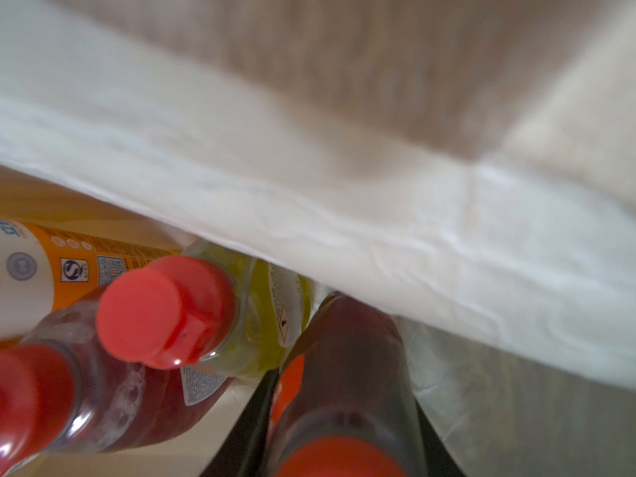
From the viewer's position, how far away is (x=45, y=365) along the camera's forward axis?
0.086 m

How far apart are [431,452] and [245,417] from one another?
0.155ft

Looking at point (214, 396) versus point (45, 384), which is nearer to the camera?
point (45, 384)

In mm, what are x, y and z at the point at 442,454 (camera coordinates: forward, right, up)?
(59, 28, -45)

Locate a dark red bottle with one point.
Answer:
(348, 330)

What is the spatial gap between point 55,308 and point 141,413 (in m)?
0.066

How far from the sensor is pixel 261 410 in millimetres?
76

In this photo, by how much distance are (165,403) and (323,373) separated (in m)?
0.104

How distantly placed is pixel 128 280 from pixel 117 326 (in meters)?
0.011

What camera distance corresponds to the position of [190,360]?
77 mm

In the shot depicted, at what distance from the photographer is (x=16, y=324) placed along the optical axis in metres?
0.122

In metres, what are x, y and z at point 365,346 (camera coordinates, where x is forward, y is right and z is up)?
(0.072, 0.013, -0.027)

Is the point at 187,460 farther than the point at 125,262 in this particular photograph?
Yes

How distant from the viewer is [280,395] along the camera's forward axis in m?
0.072

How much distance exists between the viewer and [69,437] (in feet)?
0.309

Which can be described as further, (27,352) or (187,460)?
(187,460)

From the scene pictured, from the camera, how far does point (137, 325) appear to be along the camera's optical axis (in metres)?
0.071

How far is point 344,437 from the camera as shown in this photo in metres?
0.054
